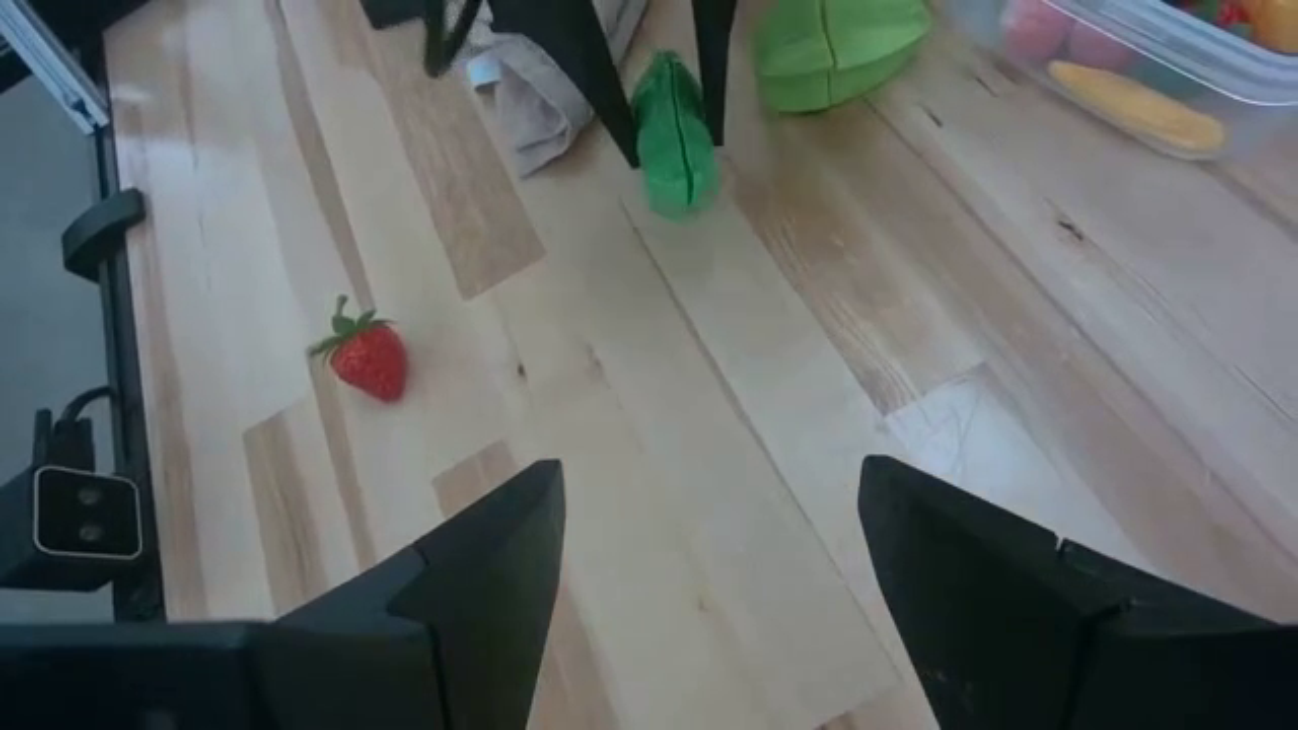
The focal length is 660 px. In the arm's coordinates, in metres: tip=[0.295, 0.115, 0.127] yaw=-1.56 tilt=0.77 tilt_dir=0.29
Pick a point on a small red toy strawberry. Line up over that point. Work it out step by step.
Small red toy strawberry: pixel (362, 351)
Going straight down, the gripper lands at: (782, 560)
Error right in the image ≈ -0.176 m
Error up in the image ≈ 0.091 m
Image right, in the arm's axes = (cos(yaw), sin(yaw)) = (cos(-1.56), sin(-1.56)) = (0.011, -1.000)
Image up, in the arm's axes = (-sin(yaw), cos(yaw)) = (1.000, 0.011)
Move = error right × image right + error up × image up = -0.176 × (0.011, -1.000) + 0.091 × (1.000, 0.011) = (0.089, 0.177) m
Goal = tip + move = (0.295, 0.115) + (0.089, 0.177) = (0.384, 0.292) m
Distance to move = √(0.089² + 0.177²) = 0.198 m
Lined up already (within 0.02 m)? 0.198 ≥ 0.02, so no
